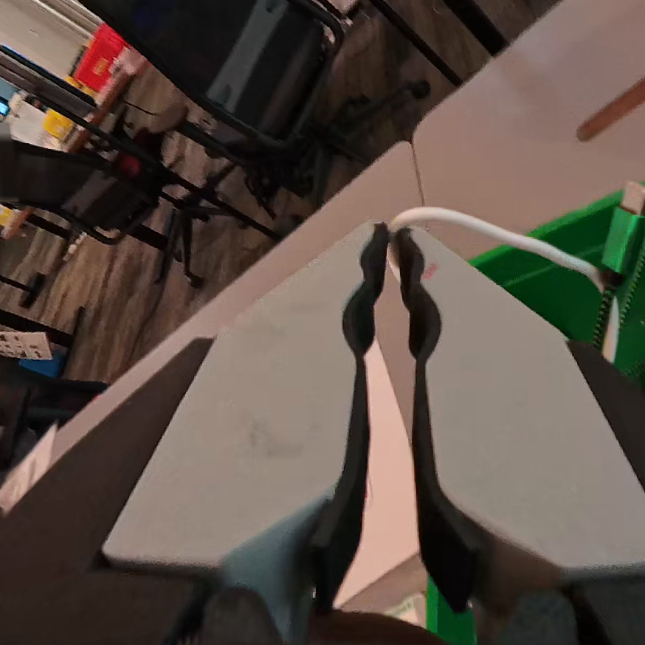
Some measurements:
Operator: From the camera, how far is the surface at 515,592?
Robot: It's 67 mm away.
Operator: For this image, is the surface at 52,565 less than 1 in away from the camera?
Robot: no
